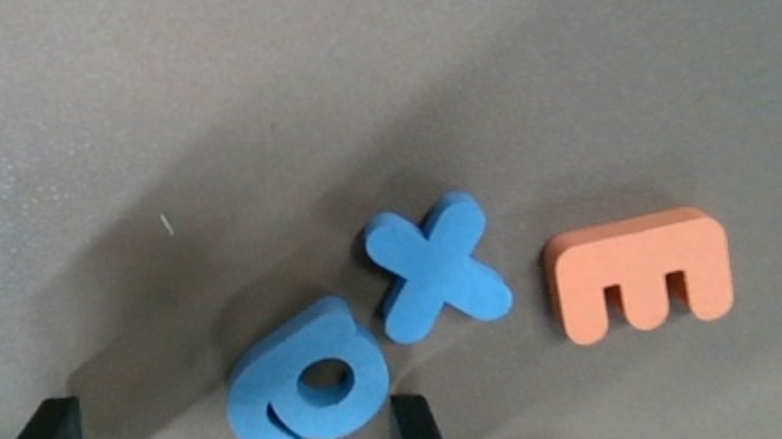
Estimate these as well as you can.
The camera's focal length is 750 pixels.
Input: teleop here, will the blue holed letter at (x=275, y=410) fit between the pads at 1.8 cm open? True or false?
Output: false
Input: the depth at the blue holed letter at (x=275, y=410)?
Output: 14.4 cm
